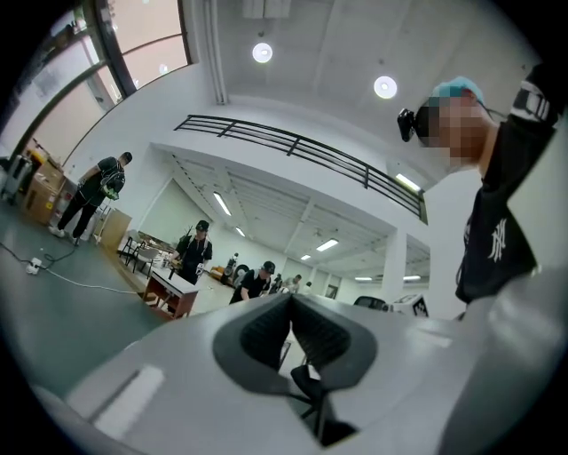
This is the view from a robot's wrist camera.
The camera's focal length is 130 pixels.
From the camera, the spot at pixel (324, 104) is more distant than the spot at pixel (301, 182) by 0.79 m.
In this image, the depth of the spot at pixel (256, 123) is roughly 2.69 m.
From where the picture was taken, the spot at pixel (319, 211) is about 2.74 m away.
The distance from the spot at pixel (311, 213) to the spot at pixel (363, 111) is 3.04 m.
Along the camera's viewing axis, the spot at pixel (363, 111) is 2.52 m out.
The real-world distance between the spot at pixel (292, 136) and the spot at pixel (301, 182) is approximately 1.34 m.
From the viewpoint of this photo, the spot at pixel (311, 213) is 2.93 m away.
